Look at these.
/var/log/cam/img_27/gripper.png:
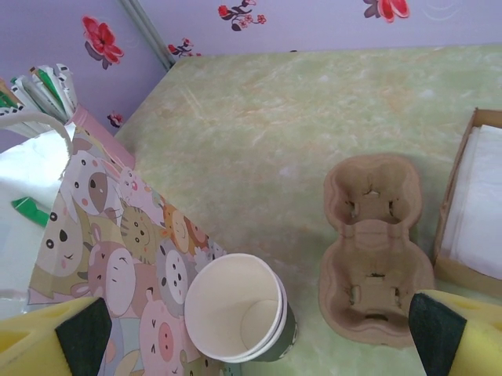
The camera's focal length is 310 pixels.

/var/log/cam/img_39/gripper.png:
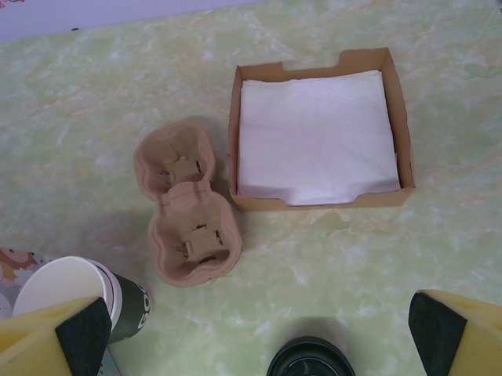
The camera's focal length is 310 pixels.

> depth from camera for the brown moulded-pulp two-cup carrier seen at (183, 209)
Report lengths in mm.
roughly 369 millimetres
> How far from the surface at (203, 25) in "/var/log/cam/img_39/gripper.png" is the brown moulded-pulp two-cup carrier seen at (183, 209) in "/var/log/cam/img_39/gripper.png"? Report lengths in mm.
roughly 374 millimetres
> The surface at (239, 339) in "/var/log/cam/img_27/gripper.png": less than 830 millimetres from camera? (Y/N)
Y
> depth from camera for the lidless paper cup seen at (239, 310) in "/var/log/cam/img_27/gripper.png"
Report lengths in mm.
roughly 344 millimetres
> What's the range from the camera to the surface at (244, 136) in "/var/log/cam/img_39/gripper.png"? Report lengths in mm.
roughly 423 millimetres
